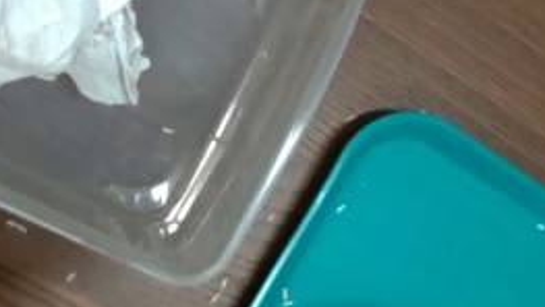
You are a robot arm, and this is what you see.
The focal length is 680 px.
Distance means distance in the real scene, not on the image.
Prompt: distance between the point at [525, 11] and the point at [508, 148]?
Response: Roughly 3.3 inches.

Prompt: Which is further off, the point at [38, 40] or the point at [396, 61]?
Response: The farther one is the point at [396, 61].

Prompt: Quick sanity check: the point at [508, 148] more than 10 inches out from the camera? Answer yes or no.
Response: yes

